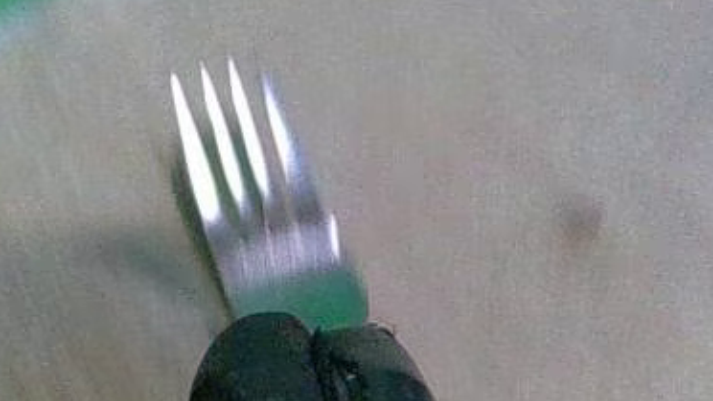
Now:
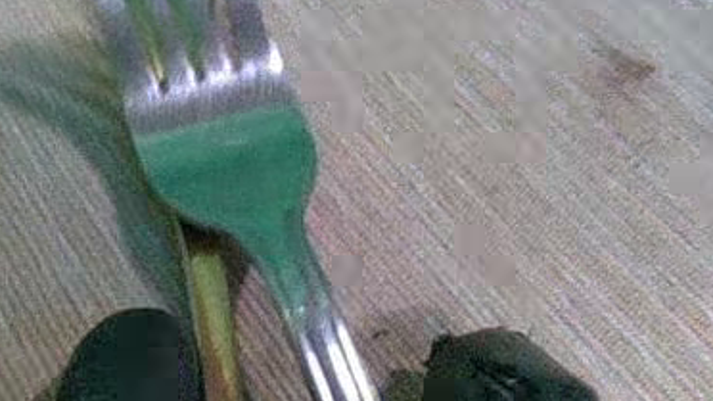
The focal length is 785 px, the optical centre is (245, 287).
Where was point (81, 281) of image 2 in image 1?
[172, 366]
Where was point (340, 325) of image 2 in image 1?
hidden
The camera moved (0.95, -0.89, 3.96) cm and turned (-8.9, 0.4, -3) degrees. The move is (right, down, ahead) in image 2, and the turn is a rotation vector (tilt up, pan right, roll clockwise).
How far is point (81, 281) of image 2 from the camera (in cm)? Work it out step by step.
Match in image 1: (172, 366)
Lens distortion: small
Without the rotation = (172, 366) rotated by (8.9, -0.4, 3) degrees = (166, 240)
Parallax in x = 166 − 81 = 85 px
Pixels from centre = 166 − 245 = -79 px
Depth = (focal length × move right − pixels from centre × move ahead) / parallax = (785 × 0.95 − (-79) × 3.96) / 85 = (745.75 − (-312.84)) / 85 = 1058.59 / 85 = 12.5 cm
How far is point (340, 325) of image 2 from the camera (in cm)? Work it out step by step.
Match in image 1: hidden, so can't triangulate
Depth by eye ≈ 10.7 cm
